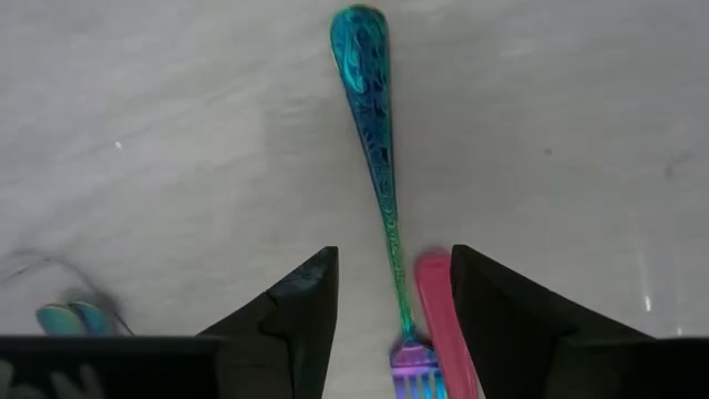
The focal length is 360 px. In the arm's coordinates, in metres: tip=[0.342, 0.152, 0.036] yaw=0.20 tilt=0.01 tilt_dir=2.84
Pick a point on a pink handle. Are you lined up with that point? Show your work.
Pink handle: at (434, 261)
Going straight down, the gripper lands at: (383, 221)
Error right in the image ≈ 0.021 m
Error up in the image ≈ -0.017 m
Image right, in the arm's axes = (cos(yaw), sin(yaw)) = (cos(0.20), sin(0.20)) = (0.980, 0.199)
Image up, in the arm's axes = (-sin(yaw), cos(yaw)) = (-0.199, 0.980)
Move = error right · image right + error up · image up = 0.021 · (0.980, 0.199) + (-0.017) · (-0.199, 0.980) = (0.024, -0.012) m
New position = tip + move = (0.342, 0.152) + (0.024, -0.012) = (0.366, 0.140) m
Distance to move = √(0.024² + (-0.012)²) = 0.027 m
Lined up (within 0.02 m)? 0.027 ≥ 0.02, so no
